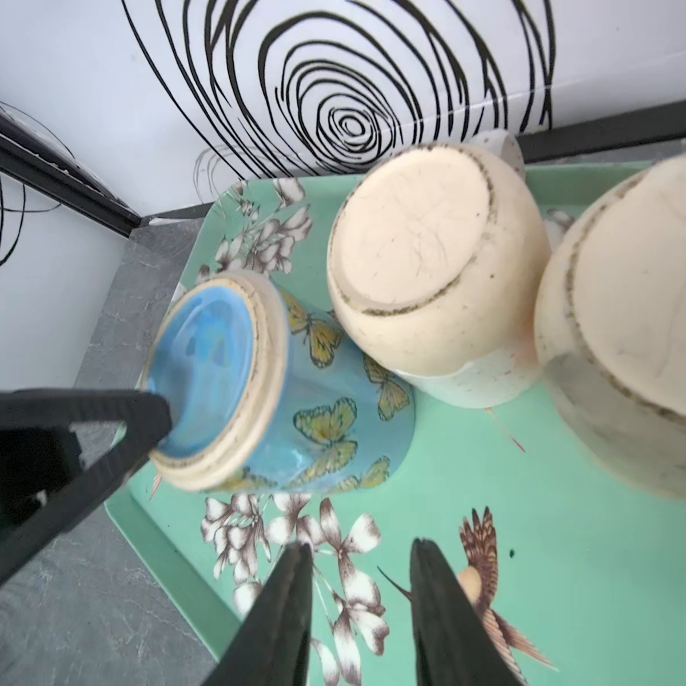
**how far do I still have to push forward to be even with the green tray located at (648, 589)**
30 millimeters

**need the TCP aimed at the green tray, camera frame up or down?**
Down

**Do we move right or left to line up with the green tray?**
Right

